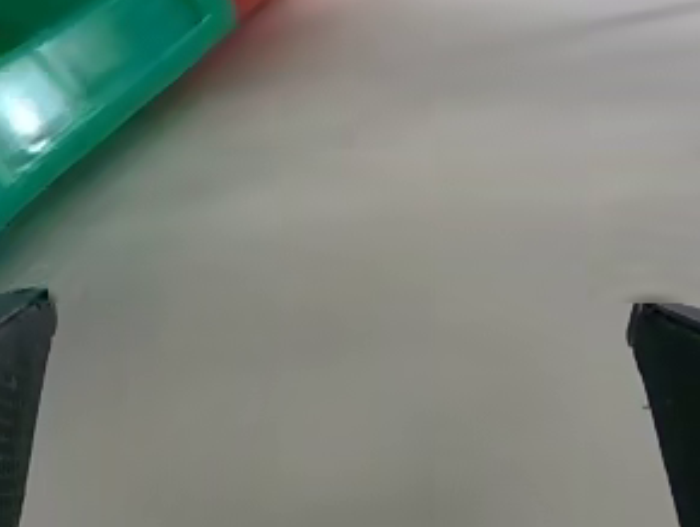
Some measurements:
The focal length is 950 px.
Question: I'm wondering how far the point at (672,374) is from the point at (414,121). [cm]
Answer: 18.5

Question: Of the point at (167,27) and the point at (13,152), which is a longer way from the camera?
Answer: point at (167,27)

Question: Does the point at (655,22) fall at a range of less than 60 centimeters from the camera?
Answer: yep

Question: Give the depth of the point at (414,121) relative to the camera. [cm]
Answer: 27.5

